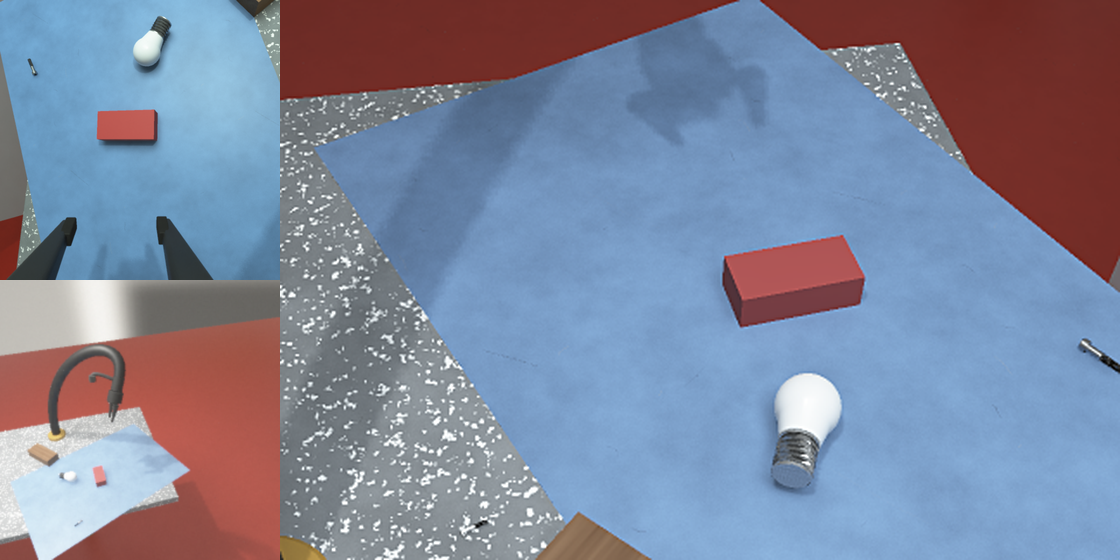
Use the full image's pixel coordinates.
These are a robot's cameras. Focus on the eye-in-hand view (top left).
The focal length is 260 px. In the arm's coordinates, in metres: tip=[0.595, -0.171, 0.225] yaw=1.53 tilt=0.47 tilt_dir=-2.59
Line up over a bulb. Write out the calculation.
Bulb: pixel (151, 43)
Spot straight below the gripper: (169, 186)
Error right in the image ≈ -0.018 m
Error up in the image ≈ 0.209 m
Image right, in the arm's axes = (cos(yaw), sin(yaw)) = (cos(1.53), sin(1.53)) = (0.041, 0.999)
Image up, in the arm's axes = (-sin(yaw), cos(yaw)) = (-0.999, 0.041)
Move = error right * image right + error up * image up = -0.018 * (0.041, 0.999) + 0.209 * (-0.999, 0.041) = (-0.210, -0.009) m
Goal = tip + move = (0.595, -0.171) + (-0.210, -0.009) = (0.385, -0.180) m
Distance to move = sqrt((-0.210)^2 + (-0.009)^2) = 0.210 m
Already lined up (within 0.02 m)? 0.210 >= 0.02, so no
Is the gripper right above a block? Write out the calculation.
Block: pixel (127, 125)
Spot straight below the gripper: (169, 186)
Error right in the image ≈ -0.058 m
Error up in the image ≈ 0.092 m
Image right, in the arm's axes = (cos(yaw), sin(yaw)) = (cos(1.53), sin(1.53)) = (0.041, 0.999)
Image up, in the arm's axes = (-sin(yaw), cos(yaw)) = (-0.999, 0.041)
Move = error right * image right + error up * image up = -0.058 * (0.041, 0.999) + 0.092 * (-0.999, 0.041) = (-0.094, -0.054) m
Goal = tip + move = (0.595, -0.171) + (-0.094, -0.054) = (0.501, -0.225) m
Distance to move = sqrt((-0.094)^2 + (-0.054)^2) = 0.108 m
Lined up (within 0.02 m)? 0.108 >= 0.02, so no
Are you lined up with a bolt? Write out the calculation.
Bolt: pixel (32, 68)
Spot straight below the gripper: (169, 186)
Error right in the image ≈ -0.240 m
Error up in the image ≈ 0.205 m
Image right, in the arm's axes = (cos(yaw), sin(yaw)) = (cos(1.53), sin(1.53)) = (0.041, 0.999)
Image up, in the arm's axes = (-sin(yaw), cos(yaw)) = (-0.999, 0.041)
Move = error right * image right + error up * image up = -0.240 * (0.041, 0.999) + 0.205 * (-0.999, 0.041) = (-0.215, -0.231) m
Goal = tip + move = (0.595, -0.171) + (-0.215, -0.231) = (0.380, -0.402) m
Distance to move = sqrt((-0.215)^2 + (-0.231)^2) = 0.316 m
Lined up (within 0.02 m)? 0.316 >= 0.02, so no
